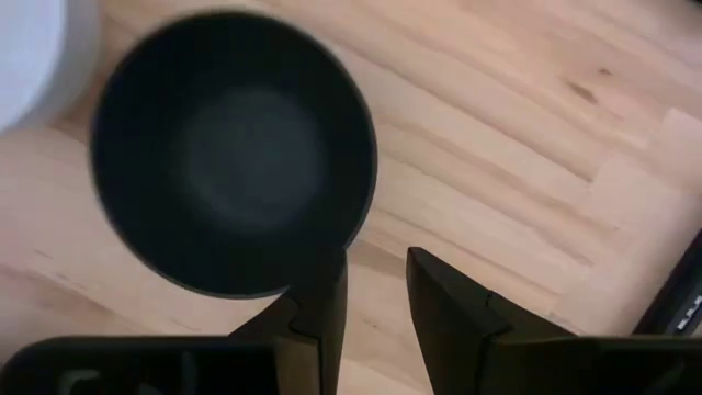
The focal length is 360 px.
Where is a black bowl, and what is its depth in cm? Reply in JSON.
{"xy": [235, 157], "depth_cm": 24.6}
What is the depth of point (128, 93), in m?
0.190
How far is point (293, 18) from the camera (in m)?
0.242
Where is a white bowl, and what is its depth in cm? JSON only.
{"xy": [49, 27], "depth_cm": 17.6}
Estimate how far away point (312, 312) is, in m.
0.065
